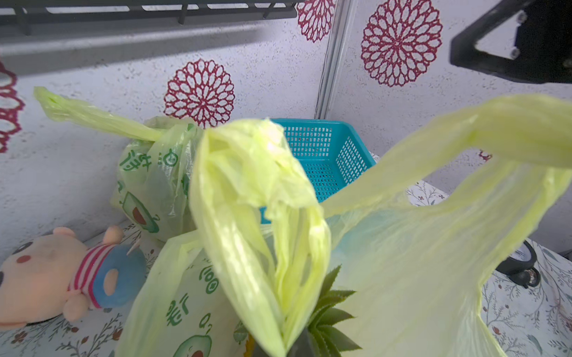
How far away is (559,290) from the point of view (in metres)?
0.45

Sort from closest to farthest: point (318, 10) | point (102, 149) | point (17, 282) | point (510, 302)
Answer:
1. point (17, 282)
2. point (102, 149)
3. point (510, 302)
4. point (318, 10)

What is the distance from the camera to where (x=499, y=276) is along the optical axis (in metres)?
0.46

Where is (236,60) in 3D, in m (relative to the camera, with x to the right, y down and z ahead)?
(-0.106, -0.238, 0.505)

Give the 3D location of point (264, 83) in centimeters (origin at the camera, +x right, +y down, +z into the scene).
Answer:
(-5.5, -22.7, 60.0)

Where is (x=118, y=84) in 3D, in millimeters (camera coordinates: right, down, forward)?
(-254, -133, 356)

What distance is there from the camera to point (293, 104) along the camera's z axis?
745 mm

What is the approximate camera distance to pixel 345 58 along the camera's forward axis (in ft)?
2.32

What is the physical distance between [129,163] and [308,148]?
43.9cm

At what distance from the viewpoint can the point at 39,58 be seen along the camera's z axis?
0.28m

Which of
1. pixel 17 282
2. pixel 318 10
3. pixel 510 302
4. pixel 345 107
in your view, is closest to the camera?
pixel 17 282

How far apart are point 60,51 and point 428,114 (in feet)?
2.47

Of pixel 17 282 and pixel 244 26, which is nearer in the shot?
pixel 17 282

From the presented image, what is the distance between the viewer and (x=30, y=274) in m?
0.29

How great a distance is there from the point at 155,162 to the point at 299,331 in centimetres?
25.1

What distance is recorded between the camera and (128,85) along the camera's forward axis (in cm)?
36.7

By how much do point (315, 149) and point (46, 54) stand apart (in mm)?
515

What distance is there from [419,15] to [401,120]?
0.807ft

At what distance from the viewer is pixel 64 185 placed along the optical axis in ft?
1.18

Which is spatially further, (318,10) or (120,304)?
(318,10)

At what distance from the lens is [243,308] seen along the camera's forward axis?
0.220ft

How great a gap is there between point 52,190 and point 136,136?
0.645ft

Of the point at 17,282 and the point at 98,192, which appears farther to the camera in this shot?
the point at 98,192
